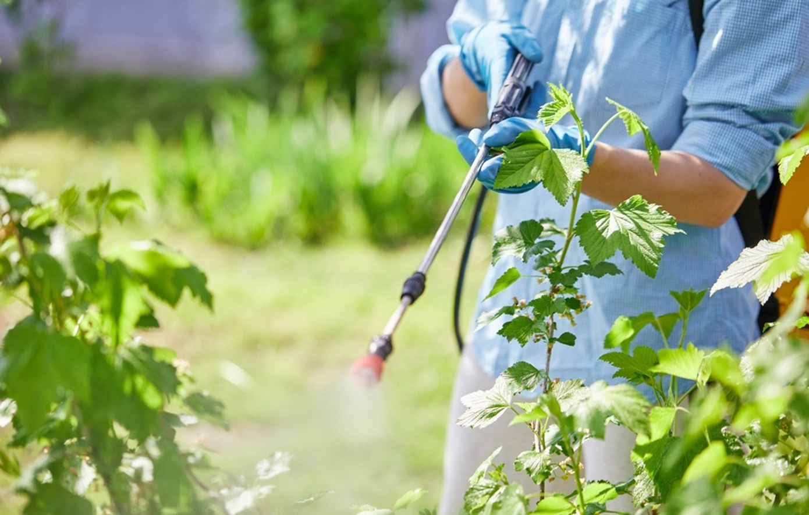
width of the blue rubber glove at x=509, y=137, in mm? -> Roughly 93 mm.
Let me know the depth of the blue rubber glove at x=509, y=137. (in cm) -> Roughly 160.8 cm.
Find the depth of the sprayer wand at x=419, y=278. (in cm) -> Roughly 160.7 cm.
